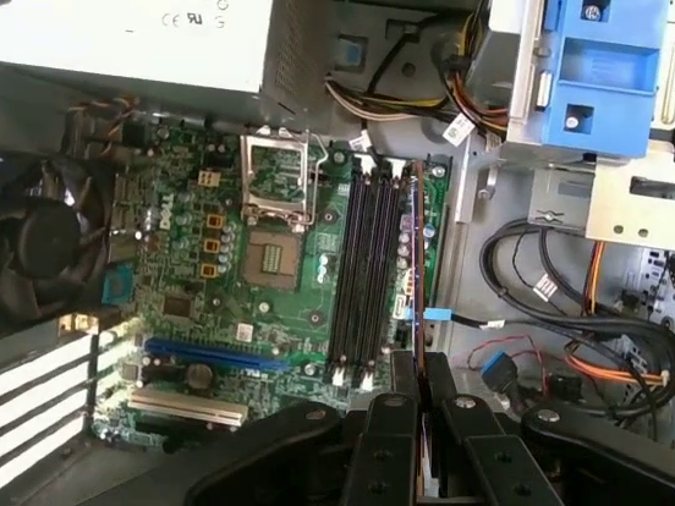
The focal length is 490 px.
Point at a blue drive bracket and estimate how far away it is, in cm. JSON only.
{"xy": [607, 17], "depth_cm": 18.7}
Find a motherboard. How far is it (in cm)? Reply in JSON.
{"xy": [258, 282], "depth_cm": 35.5}
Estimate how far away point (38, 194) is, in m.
0.253
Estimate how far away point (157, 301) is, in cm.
36.3
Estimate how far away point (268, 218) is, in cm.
35.3
